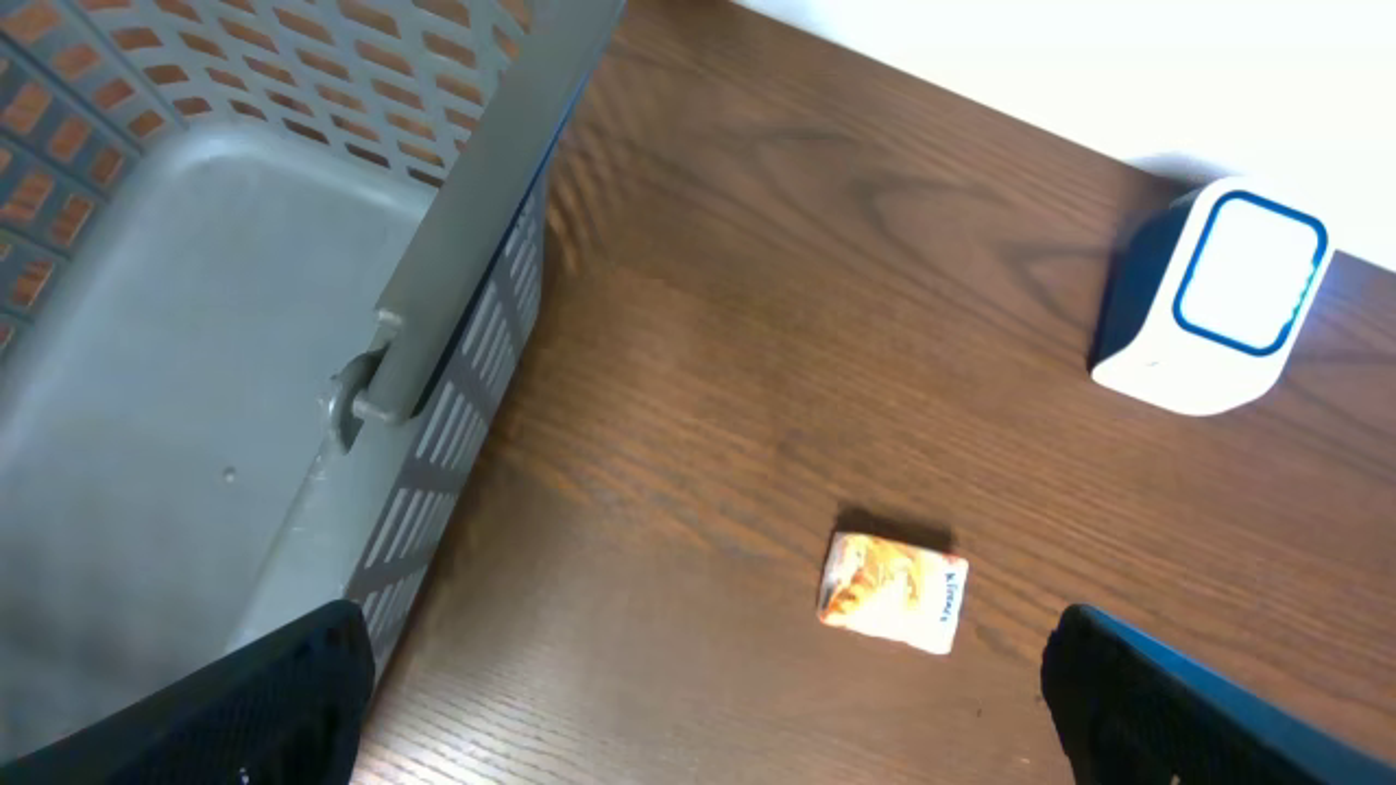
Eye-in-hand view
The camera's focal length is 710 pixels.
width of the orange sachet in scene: 5 cm
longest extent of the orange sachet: 8 cm
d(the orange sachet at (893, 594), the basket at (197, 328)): 41 cm
